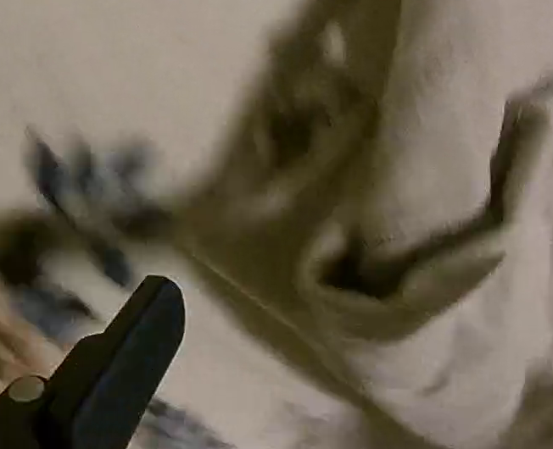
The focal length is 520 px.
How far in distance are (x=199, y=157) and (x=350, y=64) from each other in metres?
0.059

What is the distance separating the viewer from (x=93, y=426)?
0.075 meters

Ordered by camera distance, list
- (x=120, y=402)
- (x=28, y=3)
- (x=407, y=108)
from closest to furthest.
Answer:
(x=120, y=402)
(x=28, y=3)
(x=407, y=108)

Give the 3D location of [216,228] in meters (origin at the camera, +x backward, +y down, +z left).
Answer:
(-0.162, 0.001, 0.019)

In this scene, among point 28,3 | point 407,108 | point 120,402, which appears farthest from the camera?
point 407,108

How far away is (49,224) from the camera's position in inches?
5.67

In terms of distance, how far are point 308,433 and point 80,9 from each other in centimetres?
16.6

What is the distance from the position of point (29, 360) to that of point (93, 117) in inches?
3.17

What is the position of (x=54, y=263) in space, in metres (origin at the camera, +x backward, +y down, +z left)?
(-0.147, 0.014, 0.067)

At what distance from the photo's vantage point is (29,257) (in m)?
0.144

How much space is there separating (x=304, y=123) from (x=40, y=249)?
93mm

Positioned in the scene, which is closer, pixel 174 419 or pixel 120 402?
pixel 120 402

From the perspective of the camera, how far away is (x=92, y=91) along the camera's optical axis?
0.458ft

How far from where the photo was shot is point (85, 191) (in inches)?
5.74

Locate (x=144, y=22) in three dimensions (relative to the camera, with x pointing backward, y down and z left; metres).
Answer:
(-0.138, -0.056, 0.040)

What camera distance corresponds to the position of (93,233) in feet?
0.490

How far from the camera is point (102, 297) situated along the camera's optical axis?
0.155 m

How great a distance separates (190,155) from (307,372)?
88mm

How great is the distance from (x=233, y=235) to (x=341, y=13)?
0.262 feet

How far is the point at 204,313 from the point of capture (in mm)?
167

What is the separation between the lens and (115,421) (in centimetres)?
8.2

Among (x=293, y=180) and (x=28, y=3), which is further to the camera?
(x=293, y=180)
